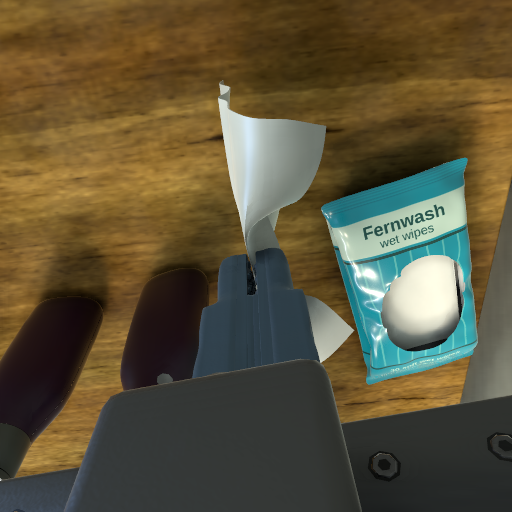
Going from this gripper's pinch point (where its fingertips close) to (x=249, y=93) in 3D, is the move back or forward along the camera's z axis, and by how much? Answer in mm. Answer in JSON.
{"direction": "forward", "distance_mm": 109}

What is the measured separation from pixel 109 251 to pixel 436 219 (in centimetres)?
24.0

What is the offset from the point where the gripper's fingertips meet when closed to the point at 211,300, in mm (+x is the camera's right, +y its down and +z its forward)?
(-39, 27, 189)

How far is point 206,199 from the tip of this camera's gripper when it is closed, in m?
0.16

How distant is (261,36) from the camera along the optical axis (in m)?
0.25

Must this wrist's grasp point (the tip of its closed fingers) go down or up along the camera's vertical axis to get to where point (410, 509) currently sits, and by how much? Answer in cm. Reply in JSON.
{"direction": "down", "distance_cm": 2.4}

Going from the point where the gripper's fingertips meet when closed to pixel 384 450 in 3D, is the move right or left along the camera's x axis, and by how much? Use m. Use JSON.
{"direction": "right", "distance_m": 0.019}

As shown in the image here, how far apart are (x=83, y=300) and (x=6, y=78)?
0.16 metres

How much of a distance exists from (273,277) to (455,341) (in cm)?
27.0

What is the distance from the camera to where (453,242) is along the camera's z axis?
288 mm

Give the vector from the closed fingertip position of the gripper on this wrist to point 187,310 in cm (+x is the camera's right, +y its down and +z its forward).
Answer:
(-4.7, 2.7, 12.0)

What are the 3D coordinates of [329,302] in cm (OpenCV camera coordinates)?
(6.4, 4.0, 35.6)

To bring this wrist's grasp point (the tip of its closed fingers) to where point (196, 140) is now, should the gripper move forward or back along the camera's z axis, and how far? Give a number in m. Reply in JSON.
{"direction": "forward", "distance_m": 0.122}

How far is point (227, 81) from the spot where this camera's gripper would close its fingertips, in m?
0.16

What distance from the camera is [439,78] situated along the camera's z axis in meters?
0.27

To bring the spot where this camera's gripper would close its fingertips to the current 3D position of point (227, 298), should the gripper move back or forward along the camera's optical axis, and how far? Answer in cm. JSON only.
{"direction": "back", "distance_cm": 3.1}

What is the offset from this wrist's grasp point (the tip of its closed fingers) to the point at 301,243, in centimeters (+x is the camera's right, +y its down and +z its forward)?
(3.5, -2.0, 16.7)

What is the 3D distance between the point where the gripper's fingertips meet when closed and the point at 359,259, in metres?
0.15

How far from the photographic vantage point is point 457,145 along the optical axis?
0.29 metres

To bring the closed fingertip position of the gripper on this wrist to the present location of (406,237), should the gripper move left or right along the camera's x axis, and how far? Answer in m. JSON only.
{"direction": "right", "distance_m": 0.103}
